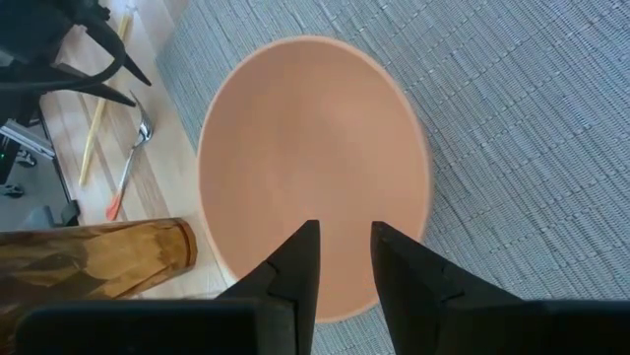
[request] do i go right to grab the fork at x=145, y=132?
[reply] No.
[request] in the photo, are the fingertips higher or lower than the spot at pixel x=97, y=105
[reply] Lower.
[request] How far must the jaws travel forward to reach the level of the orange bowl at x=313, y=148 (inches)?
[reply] About 5.1 inches.
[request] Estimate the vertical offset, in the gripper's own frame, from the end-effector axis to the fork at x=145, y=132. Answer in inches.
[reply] Down 1.2 inches.
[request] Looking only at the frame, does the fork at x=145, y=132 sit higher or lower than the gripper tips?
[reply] Higher.
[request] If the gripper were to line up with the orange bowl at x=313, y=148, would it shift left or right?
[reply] Left.
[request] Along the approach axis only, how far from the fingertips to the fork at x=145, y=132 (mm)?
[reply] About 299 millimetres.
